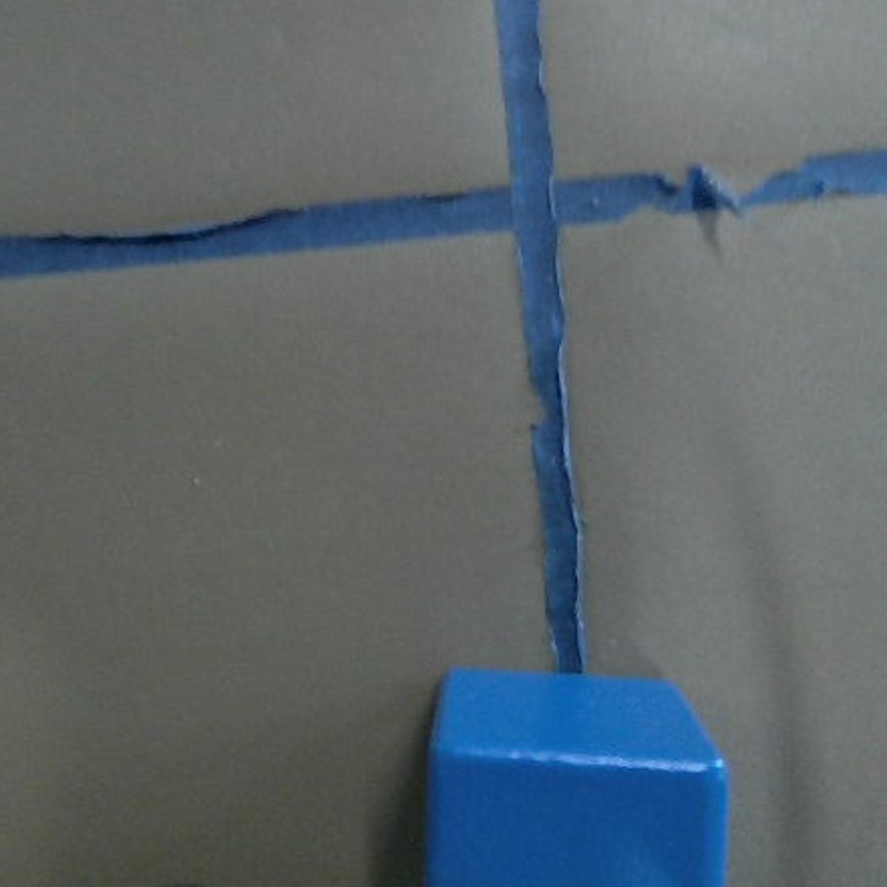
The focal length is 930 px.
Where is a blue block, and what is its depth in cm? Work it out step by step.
Pixel: (568, 781)
Edge pixels: (429, 778), (725, 778)
Apparent size = 725 − 429 = 296 px
Real size ≈ 4.8 cm
Depth = focal length × real size / apparent size = 930 × 4.8 / 296 = 15.1 cm
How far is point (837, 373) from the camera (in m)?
0.200
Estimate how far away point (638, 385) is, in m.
0.203
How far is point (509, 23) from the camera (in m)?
0.207
